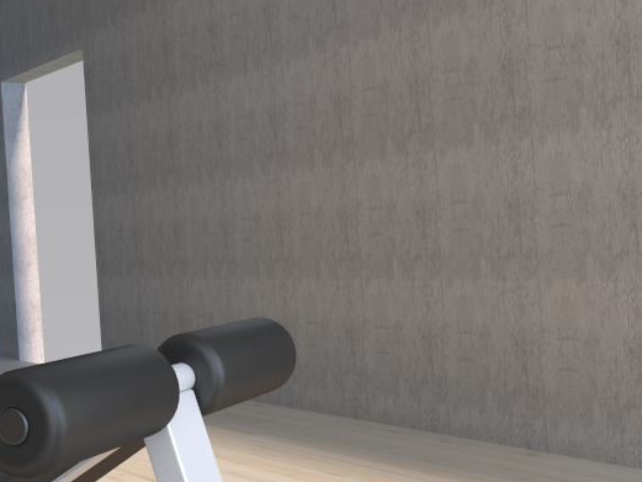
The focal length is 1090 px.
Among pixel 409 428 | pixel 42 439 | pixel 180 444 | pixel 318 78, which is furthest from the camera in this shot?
pixel 318 78

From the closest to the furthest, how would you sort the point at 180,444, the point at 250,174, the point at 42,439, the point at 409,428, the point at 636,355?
the point at 42,439 → the point at 180,444 → the point at 636,355 → the point at 409,428 → the point at 250,174

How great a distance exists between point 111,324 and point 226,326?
226 inches

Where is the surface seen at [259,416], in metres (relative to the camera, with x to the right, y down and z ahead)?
(-0.28, 0.81, 5.00)

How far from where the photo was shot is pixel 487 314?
4.12 metres

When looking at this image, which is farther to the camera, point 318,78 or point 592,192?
point 318,78

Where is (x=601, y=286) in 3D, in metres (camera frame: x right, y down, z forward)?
(0.93, 0.15, 3.69)

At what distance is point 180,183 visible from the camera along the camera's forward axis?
233 inches

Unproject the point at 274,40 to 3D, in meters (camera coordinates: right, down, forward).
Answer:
(-0.22, -0.94, 5.14)

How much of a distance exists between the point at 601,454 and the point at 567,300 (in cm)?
53

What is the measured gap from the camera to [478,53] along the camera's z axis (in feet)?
13.4

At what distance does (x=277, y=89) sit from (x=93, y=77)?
201 centimetres

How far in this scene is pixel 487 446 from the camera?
4.06m

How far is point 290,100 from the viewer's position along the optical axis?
506cm

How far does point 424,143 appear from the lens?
171 inches

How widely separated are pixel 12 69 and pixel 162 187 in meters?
2.32

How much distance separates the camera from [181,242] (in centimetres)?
594

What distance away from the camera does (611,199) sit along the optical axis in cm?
364

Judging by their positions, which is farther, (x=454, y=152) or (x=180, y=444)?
(x=454, y=152)

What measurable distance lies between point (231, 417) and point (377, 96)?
161 cm

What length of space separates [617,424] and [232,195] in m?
2.48

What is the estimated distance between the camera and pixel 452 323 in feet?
14.0

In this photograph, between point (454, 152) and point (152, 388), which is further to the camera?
point (454, 152)
